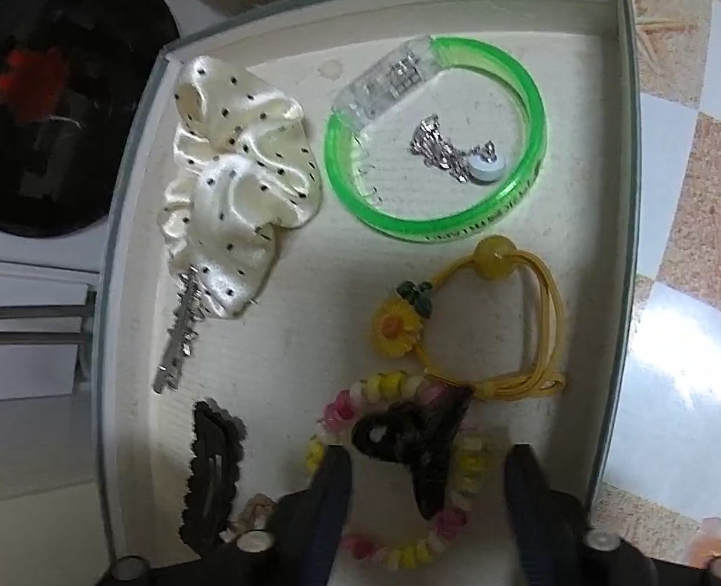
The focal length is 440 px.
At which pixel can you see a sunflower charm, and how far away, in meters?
(399, 325), 0.139 meters

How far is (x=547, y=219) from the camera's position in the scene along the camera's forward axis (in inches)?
5.04

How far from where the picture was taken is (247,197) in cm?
13.9

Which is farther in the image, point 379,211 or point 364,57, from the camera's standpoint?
point 364,57

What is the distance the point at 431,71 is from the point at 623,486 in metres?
0.159

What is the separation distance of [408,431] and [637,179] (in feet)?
0.323

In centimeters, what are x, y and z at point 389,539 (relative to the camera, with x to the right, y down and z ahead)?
(0.8, 8.7, 14.0)

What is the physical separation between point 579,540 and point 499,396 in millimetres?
64

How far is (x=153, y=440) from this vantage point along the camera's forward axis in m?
0.207

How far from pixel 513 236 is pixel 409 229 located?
33 millimetres

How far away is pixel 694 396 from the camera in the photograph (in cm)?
10.3

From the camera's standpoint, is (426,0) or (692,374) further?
(426,0)

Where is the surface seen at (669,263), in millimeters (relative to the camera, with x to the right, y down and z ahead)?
(94, -12, 112)

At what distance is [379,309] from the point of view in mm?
148

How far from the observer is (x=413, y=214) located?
5.80 inches

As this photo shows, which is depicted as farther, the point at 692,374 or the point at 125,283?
the point at 125,283

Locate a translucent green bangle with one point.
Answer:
(524, 96)

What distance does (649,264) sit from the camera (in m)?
0.115

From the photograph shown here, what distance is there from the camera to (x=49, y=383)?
28.30 inches
